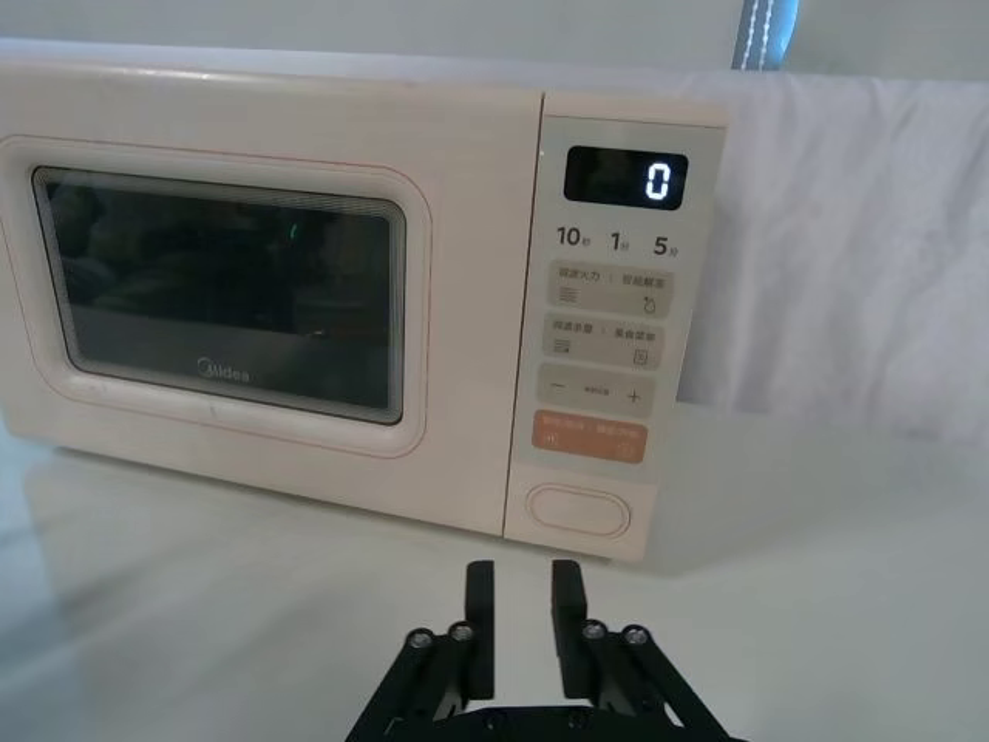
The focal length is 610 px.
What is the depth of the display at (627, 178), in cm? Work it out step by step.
Actual span ~ 5.1 cm
Edges: (566, 173), (684, 183)
Span in the image = sqrt((684 - 566)**2 + (183 - 173)**2) = 118 px
Distance from the camera = focal length * actual span / span in the image = 610 * 5.1 / 118 = 26.4 cm
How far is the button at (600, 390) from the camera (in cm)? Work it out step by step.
Actual span ~ 5.8 cm
Edges: (539, 381), (653, 398)
Span in the image = sqrt((653 - 539)**2 + (398 - 381)**2) = 115 px
Distance from the camera = focal length * actual span / span in the image = 610 * 5.8 / 115 = 30.8 cm
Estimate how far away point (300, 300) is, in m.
0.333
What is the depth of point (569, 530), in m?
0.343
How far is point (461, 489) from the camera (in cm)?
34.9
